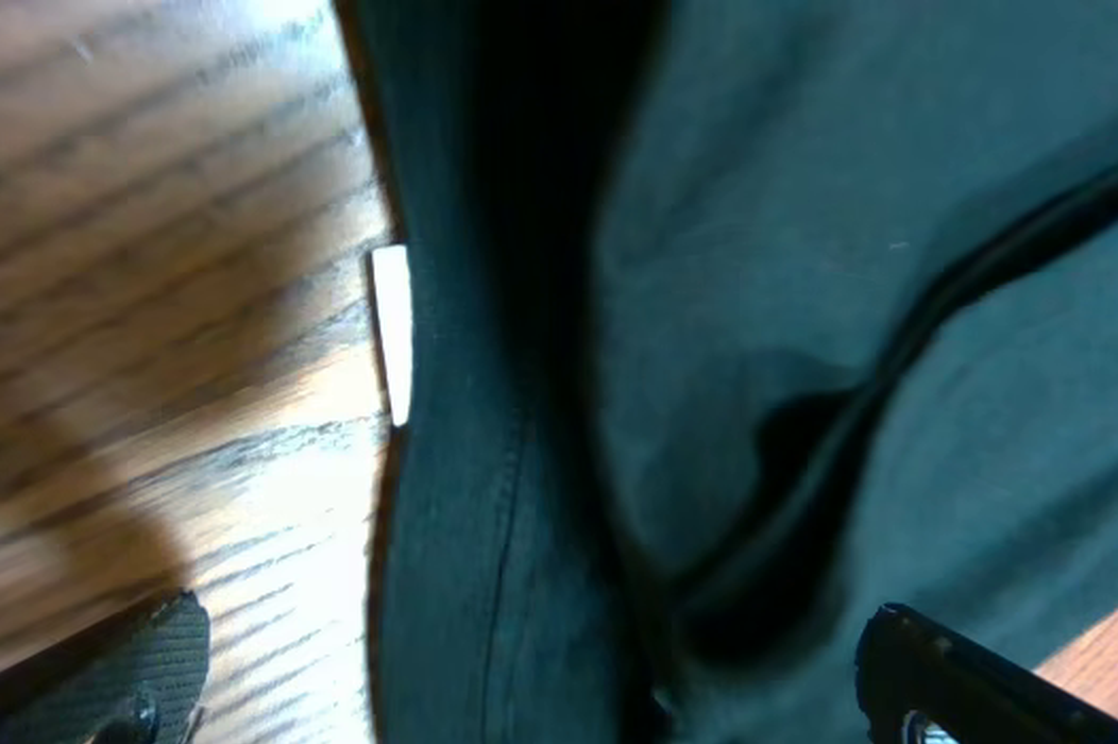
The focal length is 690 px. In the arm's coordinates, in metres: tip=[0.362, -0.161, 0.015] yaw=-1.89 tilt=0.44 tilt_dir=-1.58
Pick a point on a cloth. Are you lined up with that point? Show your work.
Cloth: pixel (812, 230)
Spot straight below the gripper: (472, 540)
Gap right in the image ≈ 0.066 m
Gap up in the image ≈ 0.049 m
Image right, in the arm's axes = (cos(yaw), sin(yaw)) = (cos(-1.89), sin(-1.89)) = (-0.314, -0.949)
Image up, in the arm's axes = (-sin(yaw), cos(yaw)) = (0.949, -0.314)
Move = gap right × image right + gap up × image up = 0.066 × (-0.314, -0.949) + 0.049 × (0.949, -0.314) = (0.026, -0.078) m
New position = tip + move = (0.362, -0.161) + (0.026, -0.078) = (0.388, -0.239) m
Length of the move = √(0.026² + (-0.078)²) = 0.082 m
Lined up (within 0.02 m)? 0.082 ≥ 0.02, so no
